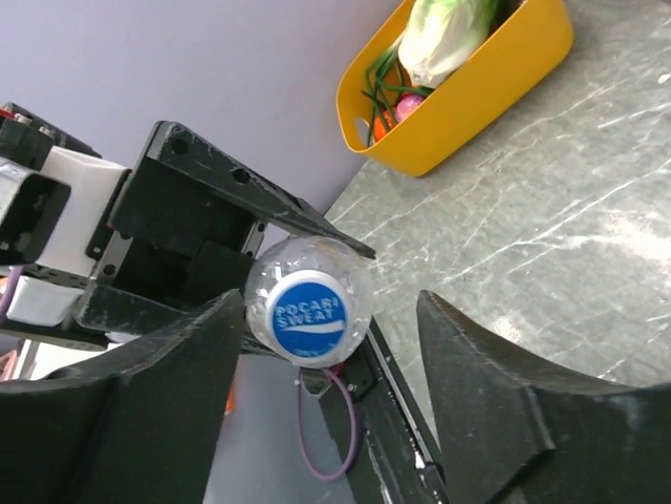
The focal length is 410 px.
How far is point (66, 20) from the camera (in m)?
0.528
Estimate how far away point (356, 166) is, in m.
0.795
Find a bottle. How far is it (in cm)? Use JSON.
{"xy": [308, 291], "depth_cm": 14.2}
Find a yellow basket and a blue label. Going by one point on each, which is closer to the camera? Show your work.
Yellow basket: pixel (532, 42), depth ≈ 45.8 cm
Blue label: pixel (308, 314), depth ≈ 14.3 cm
Comparison: 14.3 < 45.8
Answer: blue label
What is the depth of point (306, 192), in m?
0.798
